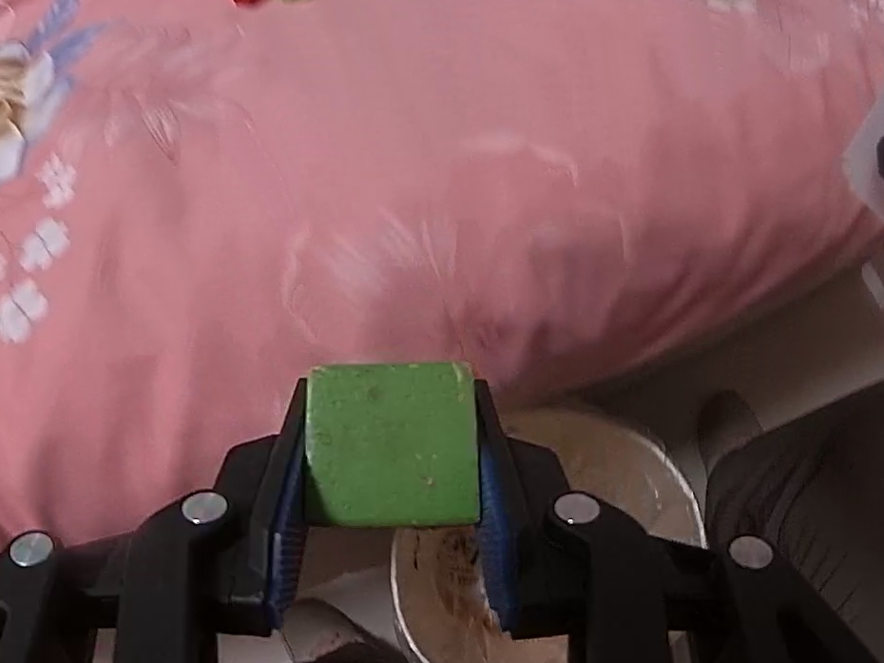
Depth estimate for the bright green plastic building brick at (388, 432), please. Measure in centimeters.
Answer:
9 centimeters
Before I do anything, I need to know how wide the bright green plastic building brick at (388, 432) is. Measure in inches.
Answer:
1 inch
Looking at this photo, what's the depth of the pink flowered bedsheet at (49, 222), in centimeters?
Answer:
26 centimeters
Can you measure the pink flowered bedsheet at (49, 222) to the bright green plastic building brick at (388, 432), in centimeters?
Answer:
24 centimeters
